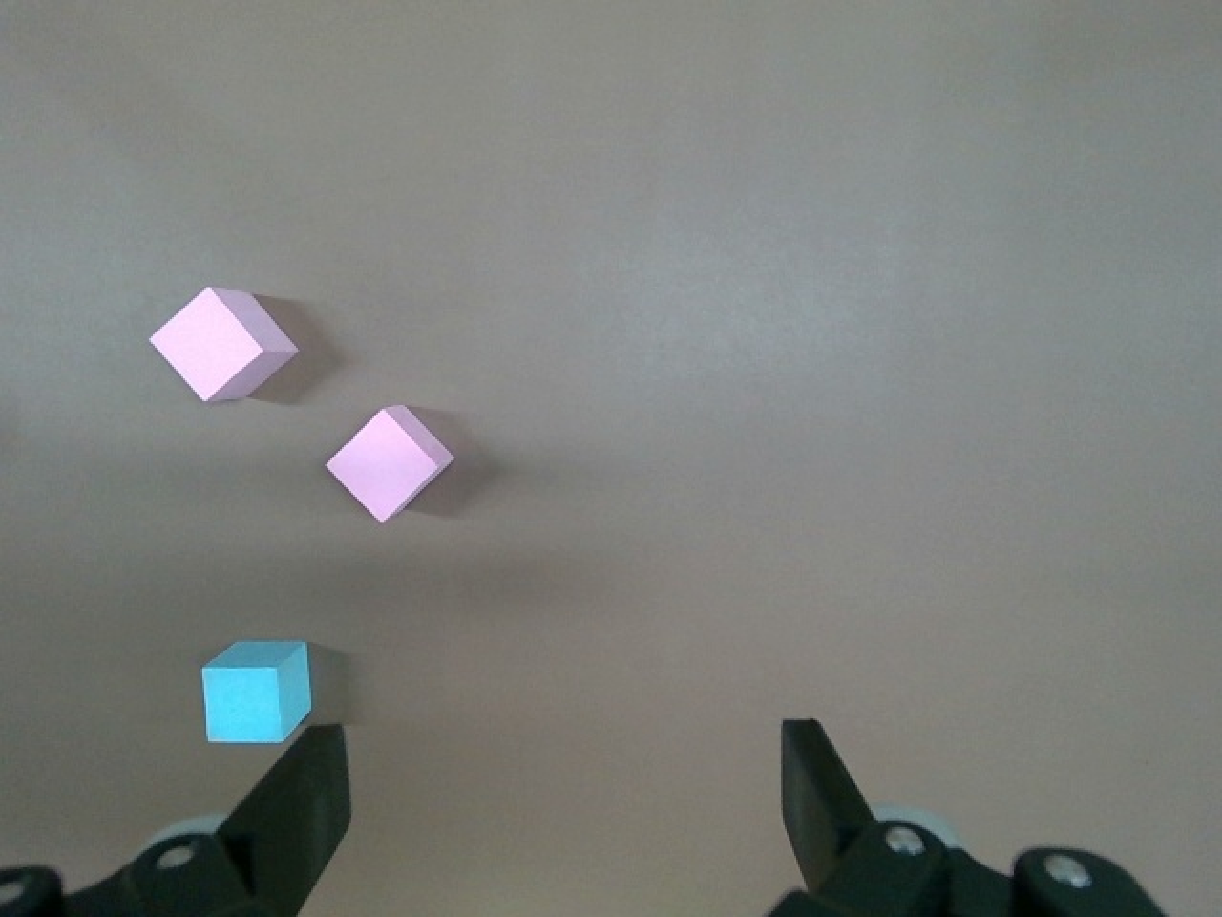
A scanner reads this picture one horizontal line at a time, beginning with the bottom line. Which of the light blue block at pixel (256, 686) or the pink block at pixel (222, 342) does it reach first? the light blue block
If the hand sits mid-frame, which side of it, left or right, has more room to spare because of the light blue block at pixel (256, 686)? right
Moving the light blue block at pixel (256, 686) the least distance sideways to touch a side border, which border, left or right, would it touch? left
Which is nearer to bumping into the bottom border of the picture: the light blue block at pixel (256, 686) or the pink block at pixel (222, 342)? the light blue block
